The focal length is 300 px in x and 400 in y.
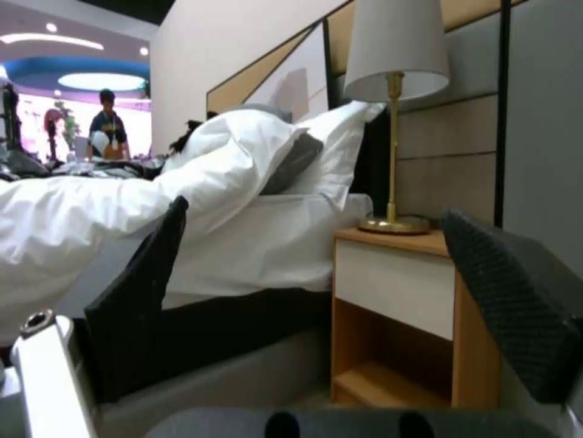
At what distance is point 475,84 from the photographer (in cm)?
85.7

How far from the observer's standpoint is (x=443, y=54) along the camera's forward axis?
799 millimetres

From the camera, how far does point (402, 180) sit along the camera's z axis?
1.067m

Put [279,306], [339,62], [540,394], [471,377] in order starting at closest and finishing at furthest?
[540,394]
[471,377]
[279,306]
[339,62]

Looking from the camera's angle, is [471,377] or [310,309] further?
[310,309]

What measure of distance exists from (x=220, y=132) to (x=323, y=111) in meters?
0.500

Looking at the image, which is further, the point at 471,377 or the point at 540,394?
the point at 471,377

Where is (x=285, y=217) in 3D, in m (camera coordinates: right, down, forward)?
(-0.018, -0.009, 0.863)

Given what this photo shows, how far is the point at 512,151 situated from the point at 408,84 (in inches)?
13.14

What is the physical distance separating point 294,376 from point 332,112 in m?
0.719

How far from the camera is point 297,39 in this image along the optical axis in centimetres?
149.5

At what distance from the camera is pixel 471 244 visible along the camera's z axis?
10.2 centimetres

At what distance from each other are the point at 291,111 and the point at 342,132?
0.432 metres

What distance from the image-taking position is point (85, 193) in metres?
0.575

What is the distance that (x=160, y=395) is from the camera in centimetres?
65.5

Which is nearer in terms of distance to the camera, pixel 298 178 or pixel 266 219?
pixel 266 219

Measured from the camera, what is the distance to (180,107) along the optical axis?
3.040 meters

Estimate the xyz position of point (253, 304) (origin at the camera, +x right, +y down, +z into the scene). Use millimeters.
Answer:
(-107, 173, 829)

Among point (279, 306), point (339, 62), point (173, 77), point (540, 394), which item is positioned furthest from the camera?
point (173, 77)

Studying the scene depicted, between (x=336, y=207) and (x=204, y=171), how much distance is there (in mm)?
424

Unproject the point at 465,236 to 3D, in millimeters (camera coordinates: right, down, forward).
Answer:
(62, 4, 106)

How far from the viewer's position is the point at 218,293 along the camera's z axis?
742mm

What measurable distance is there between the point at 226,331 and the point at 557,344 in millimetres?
779
